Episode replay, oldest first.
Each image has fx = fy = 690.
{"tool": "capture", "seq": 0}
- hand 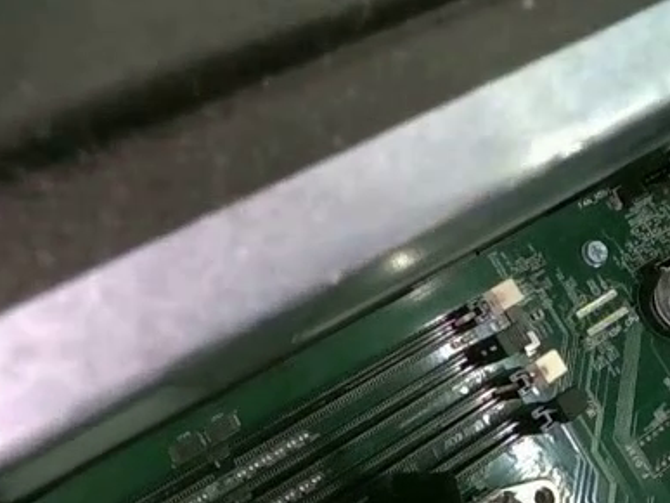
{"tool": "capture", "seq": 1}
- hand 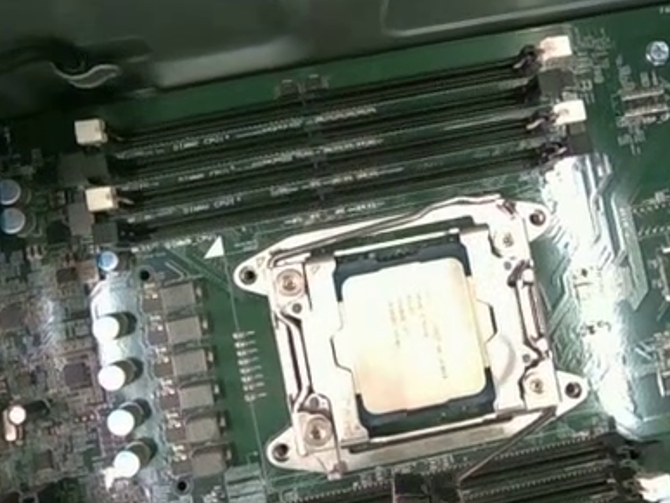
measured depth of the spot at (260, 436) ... 218 millimetres.
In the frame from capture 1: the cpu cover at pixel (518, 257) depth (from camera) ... 213 millimetres.
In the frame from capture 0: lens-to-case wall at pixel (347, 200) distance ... 30 millimetres.
